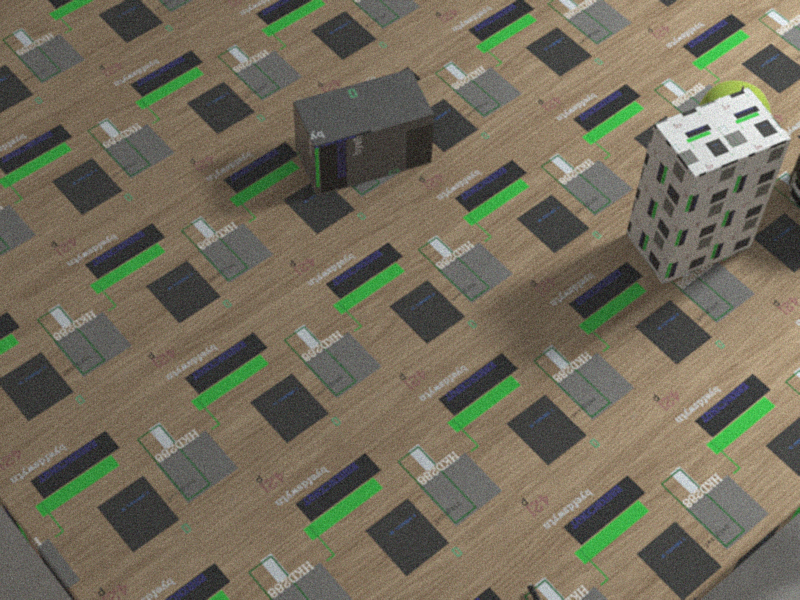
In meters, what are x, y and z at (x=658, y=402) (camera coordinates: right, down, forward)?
(0.230, 0.091, 1.292)

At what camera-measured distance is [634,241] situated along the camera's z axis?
138.4 centimetres

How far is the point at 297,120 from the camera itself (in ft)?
4.561

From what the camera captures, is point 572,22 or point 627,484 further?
point 572,22

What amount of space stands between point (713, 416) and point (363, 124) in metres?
0.419

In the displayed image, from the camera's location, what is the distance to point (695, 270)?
1372 millimetres

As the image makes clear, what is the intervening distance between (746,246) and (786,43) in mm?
283

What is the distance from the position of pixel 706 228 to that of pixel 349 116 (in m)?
0.347

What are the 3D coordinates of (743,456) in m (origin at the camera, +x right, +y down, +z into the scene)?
(0.298, 0.136, 1.264)

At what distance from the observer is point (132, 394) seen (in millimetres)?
1285

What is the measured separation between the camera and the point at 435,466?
1.252m

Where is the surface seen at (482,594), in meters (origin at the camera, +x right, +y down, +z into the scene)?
(0.067, 0.240, 1.187)

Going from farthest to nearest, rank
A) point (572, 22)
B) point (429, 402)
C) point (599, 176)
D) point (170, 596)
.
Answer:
point (572, 22), point (599, 176), point (429, 402), point (170, 596)

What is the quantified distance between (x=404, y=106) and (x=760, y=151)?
13.30 inches

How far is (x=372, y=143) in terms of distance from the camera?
1378mm

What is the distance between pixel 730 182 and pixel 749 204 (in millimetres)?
60

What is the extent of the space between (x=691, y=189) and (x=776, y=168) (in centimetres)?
9.6

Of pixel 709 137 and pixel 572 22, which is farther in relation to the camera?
pixel 572 22

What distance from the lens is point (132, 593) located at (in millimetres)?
1181

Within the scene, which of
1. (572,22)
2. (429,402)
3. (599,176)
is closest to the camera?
(429,402)

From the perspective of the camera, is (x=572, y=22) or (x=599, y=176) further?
(x=572, y=22)

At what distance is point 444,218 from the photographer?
1401 millimetres

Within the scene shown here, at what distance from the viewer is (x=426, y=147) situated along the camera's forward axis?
1415mm
